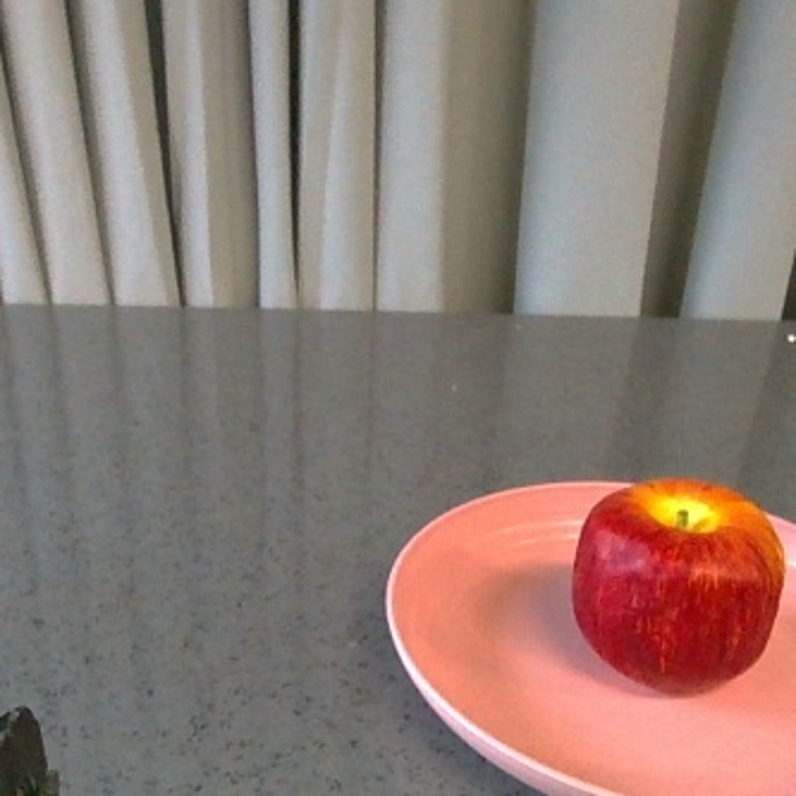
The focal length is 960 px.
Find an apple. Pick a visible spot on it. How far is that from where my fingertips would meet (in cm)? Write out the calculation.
Where the fingertips would meet: pixel (426, 721), depth ≈ 10.2 cm
Apple: pixel (680, 584), depth ≈ 30.2 cm
Forward = object depth − fingertip depth = 30.2 − 10.2 = 20.0 cm
Right of the fingertips ≈ 9.8 cm
Down from the fingertips ≈ -0.1 cm
Distance = √(forward² + right² + down²) = √(20.0² + 9.8² + (-0.1)²) = 22.3 cm
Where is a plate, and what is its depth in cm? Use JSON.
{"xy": [536, 675], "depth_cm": 34.9}
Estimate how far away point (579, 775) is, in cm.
30.4
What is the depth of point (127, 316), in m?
0.724
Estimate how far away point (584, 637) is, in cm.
34.2
